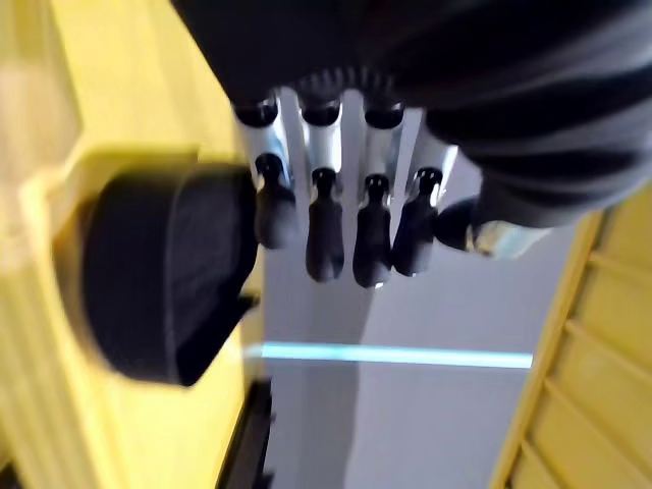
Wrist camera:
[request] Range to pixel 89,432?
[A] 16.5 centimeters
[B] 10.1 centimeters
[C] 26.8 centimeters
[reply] [A]
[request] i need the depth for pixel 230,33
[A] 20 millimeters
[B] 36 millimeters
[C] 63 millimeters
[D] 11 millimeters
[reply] [C]
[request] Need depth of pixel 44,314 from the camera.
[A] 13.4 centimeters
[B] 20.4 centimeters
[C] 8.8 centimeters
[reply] [A]
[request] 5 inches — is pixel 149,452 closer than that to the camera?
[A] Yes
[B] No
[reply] [B]
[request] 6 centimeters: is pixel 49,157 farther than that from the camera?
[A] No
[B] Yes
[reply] [B]
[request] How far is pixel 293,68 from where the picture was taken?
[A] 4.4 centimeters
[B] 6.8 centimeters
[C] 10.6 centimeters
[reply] [B]
